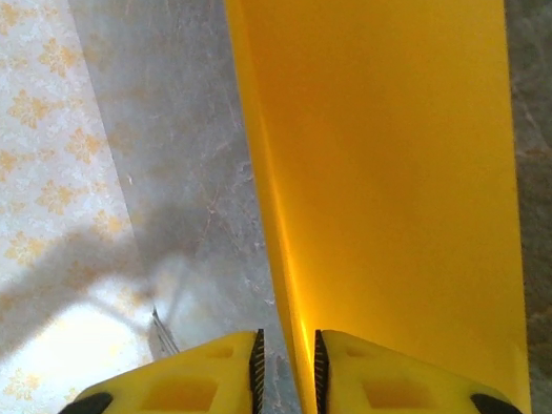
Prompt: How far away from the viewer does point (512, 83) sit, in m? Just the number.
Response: 0.070

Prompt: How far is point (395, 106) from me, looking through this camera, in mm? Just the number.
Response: 95

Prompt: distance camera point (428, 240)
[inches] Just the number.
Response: 3.9

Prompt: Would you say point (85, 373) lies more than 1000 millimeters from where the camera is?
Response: No

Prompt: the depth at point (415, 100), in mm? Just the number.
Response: 90

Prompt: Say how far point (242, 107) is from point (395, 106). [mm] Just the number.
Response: 89

